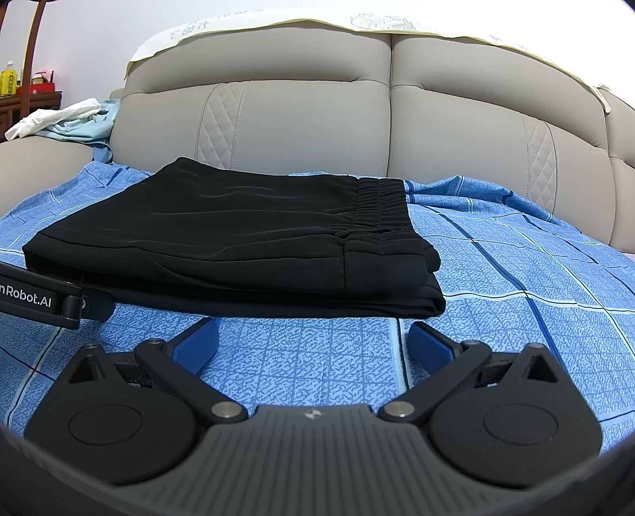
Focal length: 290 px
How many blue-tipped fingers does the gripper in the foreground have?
The gripper has two blue-tipped fingers.

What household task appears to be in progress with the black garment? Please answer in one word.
Folding

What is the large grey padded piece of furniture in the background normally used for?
Sitting on

What depth does the camera see the surface at column 372, row 88 at? Give it in centimetres.
53.3

Is it the surface at column 512, row 249 or the surface at column 200, row 341 that's closer to the camera?
surface at column 200, row 341

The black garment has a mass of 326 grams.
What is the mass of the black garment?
326 grams

How far into the scene is the surface at column 96, row 62, counting from the camera? Give it in centimetres.
83.0

